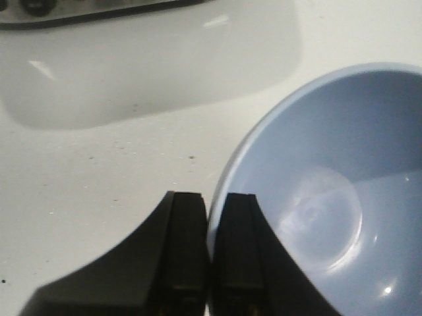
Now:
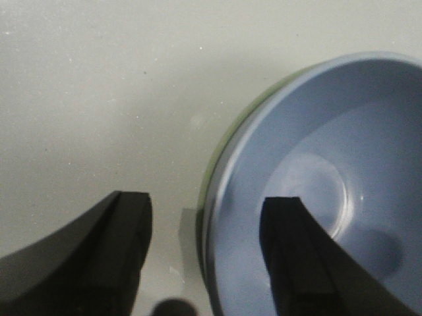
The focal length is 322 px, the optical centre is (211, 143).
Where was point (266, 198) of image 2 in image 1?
on the gripper
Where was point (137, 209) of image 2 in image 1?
on the gripper
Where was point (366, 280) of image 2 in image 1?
on the gripper
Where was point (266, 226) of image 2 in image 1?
on the gripper
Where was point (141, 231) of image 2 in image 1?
on the gripper
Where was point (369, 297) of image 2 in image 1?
on the gripper
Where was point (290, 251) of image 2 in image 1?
on the gripper
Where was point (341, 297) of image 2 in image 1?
on the gripper
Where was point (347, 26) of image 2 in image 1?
out of view
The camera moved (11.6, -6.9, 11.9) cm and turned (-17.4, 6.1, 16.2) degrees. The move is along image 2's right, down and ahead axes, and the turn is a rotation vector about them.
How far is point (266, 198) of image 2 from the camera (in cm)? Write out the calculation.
In image 1: it moves with the camera, so can't triangulate
Depth: about 11.2 cm
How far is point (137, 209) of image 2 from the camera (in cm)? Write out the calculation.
In image 1: it moves with the camera, so can't triangulate
Depth: about 10.1 cm
